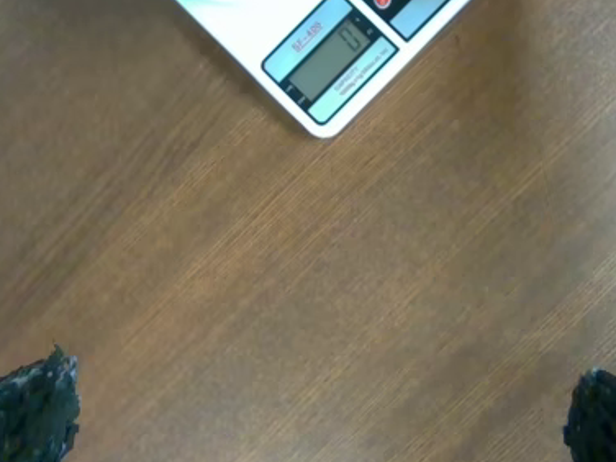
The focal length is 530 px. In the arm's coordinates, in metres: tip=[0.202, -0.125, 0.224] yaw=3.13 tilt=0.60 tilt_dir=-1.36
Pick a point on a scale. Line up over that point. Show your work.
Scale: pixel (325, 23)
Going straight down, the gripper lands at: (386, 308)
Error right in the picture ≈ -0.036 m
Error up in the picture ≈ 0.174 m
Picture right, in the arm's axes = (cos(yaw), sin(yaw)) = (cos(3.13), sin(3.13)) = (-1.000, 0.012)
Picture up, in the arm's axes = (-sin(yaw), cos(yaw)) = (-0.012, -1.000)
Move = error right × picture right + error up × picture up = -0.036 × (-1.000, 0.012) + 0.174 × (-0.012, -1.000) = (0.034, -0.174) m
Goal = tip + move = (0.202, -0.125) + (0.034, -0.174) = (0.236, -0.299) m
Length of the move = √(0.034² + (-0.174)²) = 0.177 m
Lined up before moving (within 0.02 m)? 0.177 ≥ 0.02, so no
